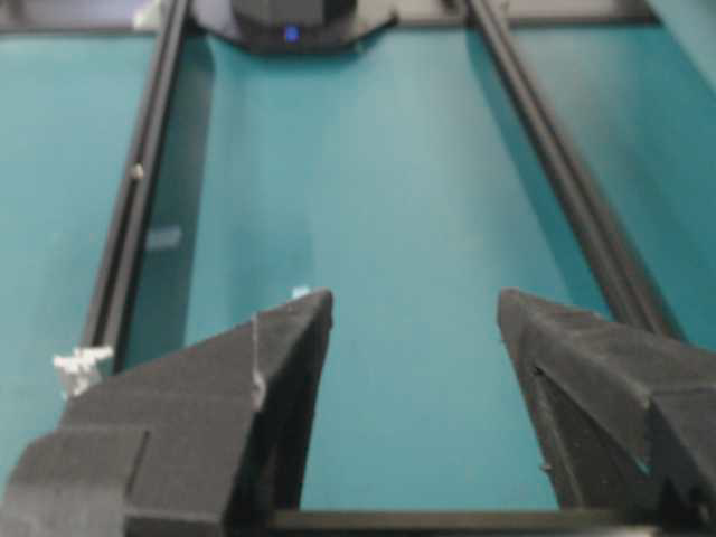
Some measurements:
In this picture, how far from the camera is pixel (95, 179)? -> Its depth is about 54.5 centimetres.
Okay, how far behind pixel (165, 275) does pixel (258, 104) sit? -> About 14.8 centimetres further away.
Does pixel (386, 246) fall at a range of less than 38 centimetres from the camera? (Y/N) -> N
